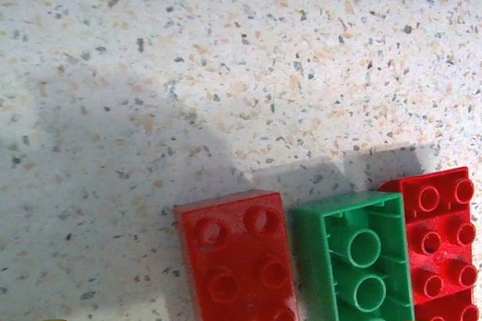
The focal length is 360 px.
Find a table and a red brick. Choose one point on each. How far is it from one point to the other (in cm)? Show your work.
Table: pixel (117, 81), depth ≈ 11.2 cm
Red brick: pixel (242, 297), depth ≈ 11.1 cm
Difference in the image plane ≈ 7.8 cm
Depth difference = 11.2 - 11.1 = 0.1 cm
Distance = √(difference in the image plane² + depth difference²) = √(7.8² + 0.1²) = 7.8 cm
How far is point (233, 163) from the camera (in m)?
0.126
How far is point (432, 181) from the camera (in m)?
0.129
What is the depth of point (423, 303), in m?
0.133
